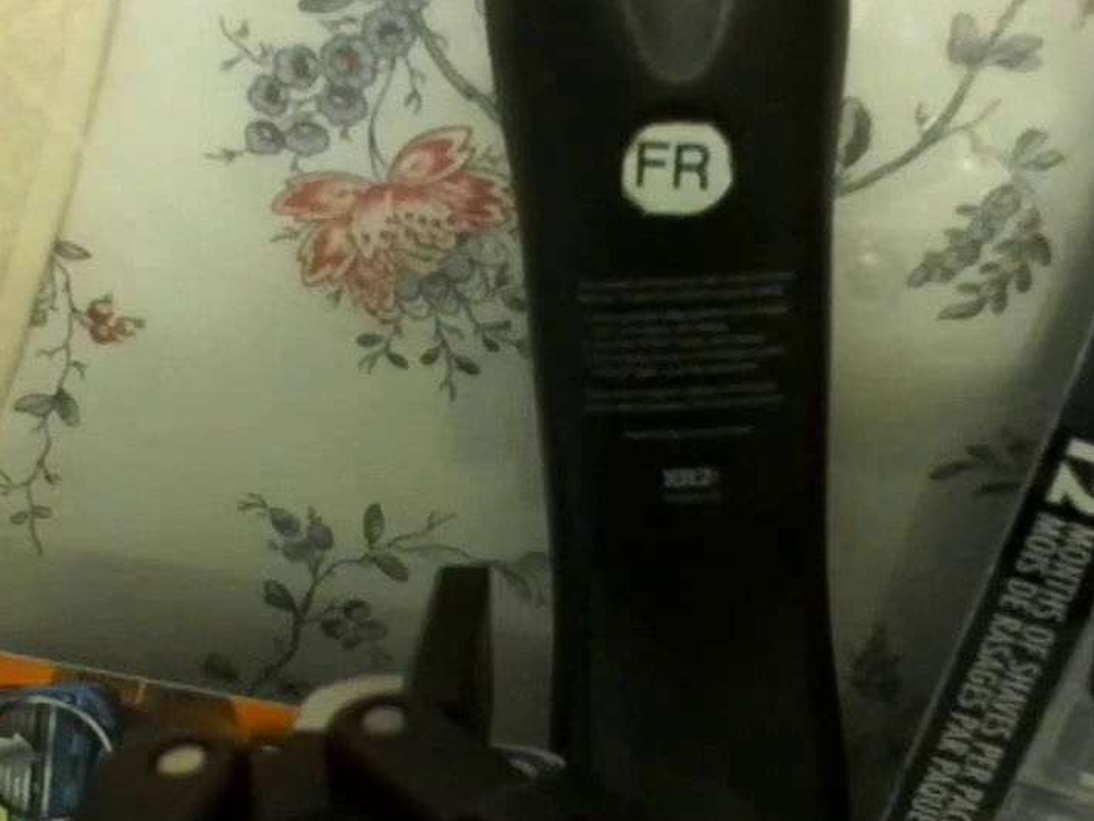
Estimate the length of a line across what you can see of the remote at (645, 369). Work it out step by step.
Real size ≈ 4.3 cm
Edge pixels: (536, 370), (828, 369)
Size in pixels = √((828 − 536)² + (370 − 369)²) = 292 px
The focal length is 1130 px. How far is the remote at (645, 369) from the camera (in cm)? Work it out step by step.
Depth = focal length × real size ÷ size in pixels = 1130 × 4.3 ÷ 292 = 16.6 cm
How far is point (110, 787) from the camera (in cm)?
10.2
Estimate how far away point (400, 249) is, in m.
0.189
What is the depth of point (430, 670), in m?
0.127
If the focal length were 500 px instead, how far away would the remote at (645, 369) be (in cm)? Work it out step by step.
Depth = focal length × real size ÷ size in pixels = 500 × 4.3 ÷ 292 = 7.4 cm
